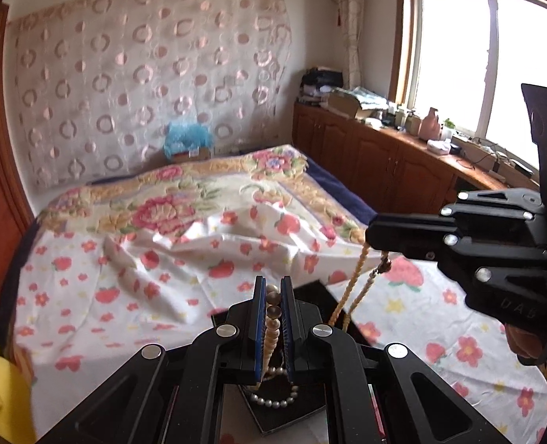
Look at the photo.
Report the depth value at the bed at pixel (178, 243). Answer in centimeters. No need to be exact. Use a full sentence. The bed at pixel (178, 243) lies at roughly 73 centimeters from the camera.
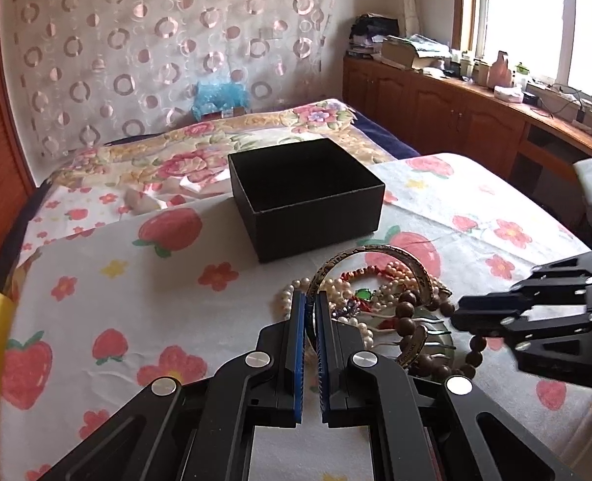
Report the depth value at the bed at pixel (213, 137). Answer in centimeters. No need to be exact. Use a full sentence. The bed at pixel (213, 137) lies at roughly 121 centimeters from the camera.
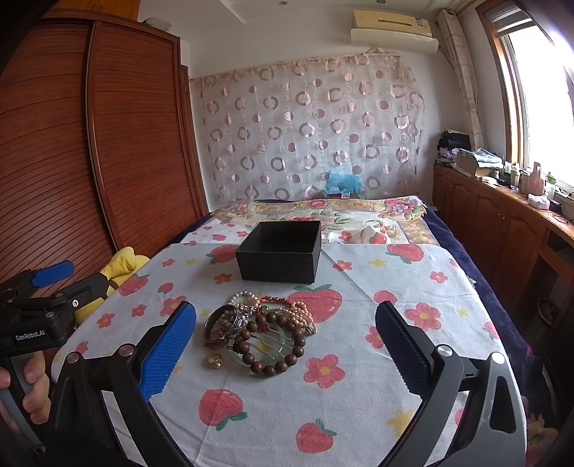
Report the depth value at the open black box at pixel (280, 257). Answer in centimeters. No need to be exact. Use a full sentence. The open black box at pixel (280, 257) lies at roughly 34 centimeters from the camera.
